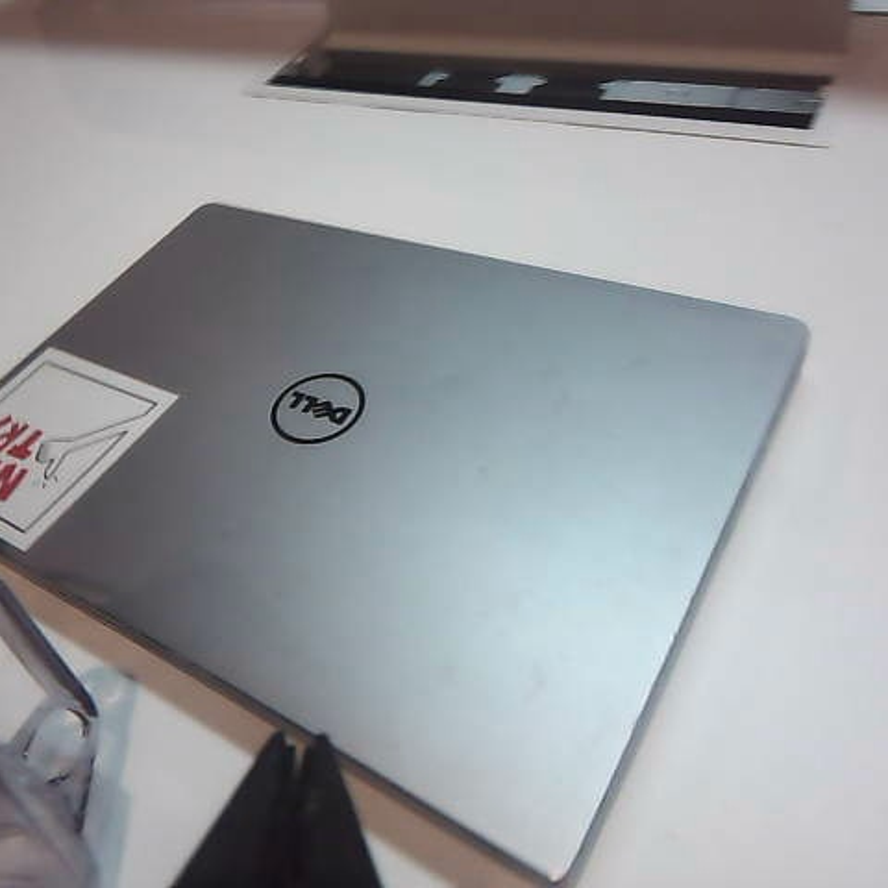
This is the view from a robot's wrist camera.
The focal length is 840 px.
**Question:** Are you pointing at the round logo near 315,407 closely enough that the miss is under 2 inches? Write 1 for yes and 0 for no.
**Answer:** 0

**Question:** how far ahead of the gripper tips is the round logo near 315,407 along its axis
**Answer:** Still 24.1 centimeters.

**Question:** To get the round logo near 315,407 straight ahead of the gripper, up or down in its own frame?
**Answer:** It's down in the gripper's frame.

